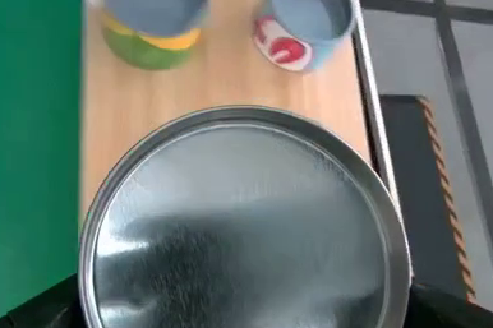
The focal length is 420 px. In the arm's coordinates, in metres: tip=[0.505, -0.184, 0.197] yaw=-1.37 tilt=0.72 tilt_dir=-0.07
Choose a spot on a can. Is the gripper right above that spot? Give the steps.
Can: pixel (243, 268)
Spot straight below the gripper: (245, 285)
Offset right in the picture ≈ -0.009 m
Offset up in the picture ≈ -0.001 m
Picture right, in the arm's axes = (cos(yaw), sin(yaw)) = (cos(-1.37), sin(-1.37)) = (0.199, -0.980)
Picture up, in the arm's axes = (-sin(yaw), cos(yaw)) = (0.980, 0.199)
Move = offset right × picture right + offset up × picture up = -0.009 × (0.199, -0.980) + (-0.001) × (0.980, 0.199) = (-0.003, 0.009) m
New position = tip + move = (0.505, -0.184) + (-0.003, 0.009) = (0.502, -0.175) m
Distance to move = √((-0.003)² + 0.009²) = 0.009 m
Lined up (within 0.02 m)? 0.009 < 0.02, so yes
